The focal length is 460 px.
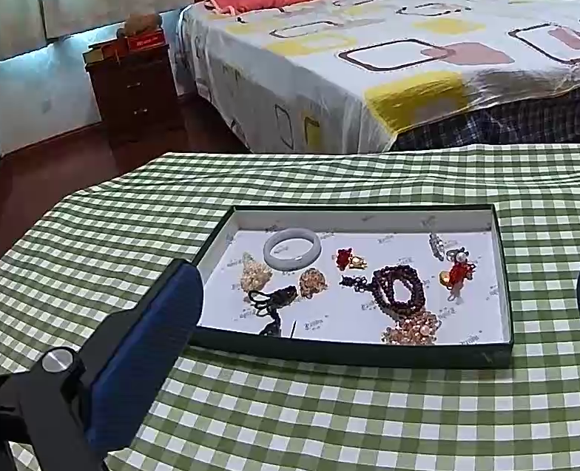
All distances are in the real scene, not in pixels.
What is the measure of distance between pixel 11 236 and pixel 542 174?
2018 mm

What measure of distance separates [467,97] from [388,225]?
441 mm

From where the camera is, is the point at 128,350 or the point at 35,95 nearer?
the point at 128,350

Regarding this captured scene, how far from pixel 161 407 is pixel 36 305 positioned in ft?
0.892

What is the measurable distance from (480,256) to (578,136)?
84.2cm

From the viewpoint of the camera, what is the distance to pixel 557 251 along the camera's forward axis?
453 millimetres

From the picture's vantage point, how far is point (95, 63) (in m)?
2.099

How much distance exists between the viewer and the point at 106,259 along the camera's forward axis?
24.19 inches

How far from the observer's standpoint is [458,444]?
314mm

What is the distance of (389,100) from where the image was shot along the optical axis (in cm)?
77.9

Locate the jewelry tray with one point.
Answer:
(499, 287)

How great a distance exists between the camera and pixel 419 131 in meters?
0.822

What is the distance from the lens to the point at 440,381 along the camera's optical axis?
1.205 feet

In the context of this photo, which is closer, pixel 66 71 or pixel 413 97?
pixel 413 97

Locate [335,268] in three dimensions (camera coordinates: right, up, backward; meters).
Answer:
(0.051, -0.037, -0.518)

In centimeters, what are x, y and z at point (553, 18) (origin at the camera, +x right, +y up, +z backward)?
(83.9, 68.4, -116.5)

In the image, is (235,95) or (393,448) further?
(235,95)

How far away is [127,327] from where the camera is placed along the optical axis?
9.5 centimetres
